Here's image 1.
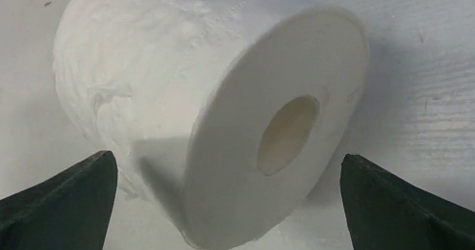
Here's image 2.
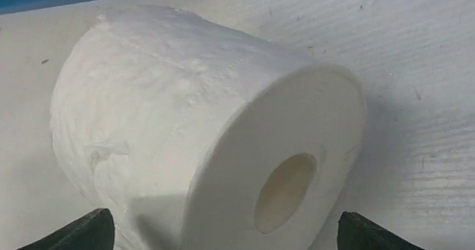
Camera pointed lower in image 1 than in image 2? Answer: Yes
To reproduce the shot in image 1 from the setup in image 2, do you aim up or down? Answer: Down
